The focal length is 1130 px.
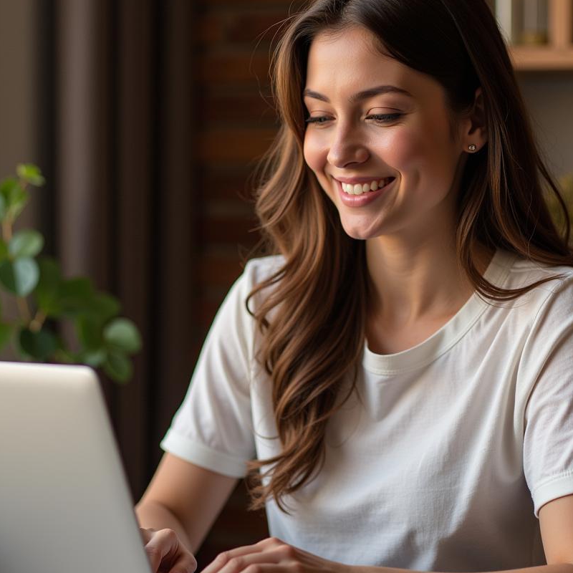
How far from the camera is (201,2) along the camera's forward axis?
10.8 feet

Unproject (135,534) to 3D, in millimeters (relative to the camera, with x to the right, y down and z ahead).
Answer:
(-121, 199, 902)

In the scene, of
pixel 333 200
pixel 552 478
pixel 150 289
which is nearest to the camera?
pixel 552 478

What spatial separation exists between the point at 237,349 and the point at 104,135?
123cm

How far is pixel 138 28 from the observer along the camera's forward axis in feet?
9.65

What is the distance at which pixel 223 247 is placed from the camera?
331 centimetres

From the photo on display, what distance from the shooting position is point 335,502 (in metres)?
1.52

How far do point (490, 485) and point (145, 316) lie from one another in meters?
1.71

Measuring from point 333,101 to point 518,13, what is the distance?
1382 millimetres

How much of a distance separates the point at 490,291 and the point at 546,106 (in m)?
1.59

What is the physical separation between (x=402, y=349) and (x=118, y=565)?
736 millimetres

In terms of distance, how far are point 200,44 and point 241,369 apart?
5.91 feet

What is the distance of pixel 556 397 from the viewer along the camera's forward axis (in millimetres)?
1381

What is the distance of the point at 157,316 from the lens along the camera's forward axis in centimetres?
314

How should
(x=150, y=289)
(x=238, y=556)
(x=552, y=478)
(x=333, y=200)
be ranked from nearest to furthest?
(x=238, y=556)
(x=552, y=478)
(x=333, y=200)
(x=150, y=289)

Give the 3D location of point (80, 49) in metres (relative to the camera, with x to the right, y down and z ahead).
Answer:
(-0.50, -0.57, 2.74)

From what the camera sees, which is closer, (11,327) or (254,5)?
(11,327)

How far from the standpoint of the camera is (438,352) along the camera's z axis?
1.53 meters

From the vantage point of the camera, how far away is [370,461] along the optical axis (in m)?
1.52

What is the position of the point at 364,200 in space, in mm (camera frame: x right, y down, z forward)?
(105, -116, 1528)

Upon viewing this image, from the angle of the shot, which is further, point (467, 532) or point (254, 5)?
point (254, 5)

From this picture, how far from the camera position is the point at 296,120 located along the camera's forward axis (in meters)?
1.64

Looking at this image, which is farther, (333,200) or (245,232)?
(245,232)
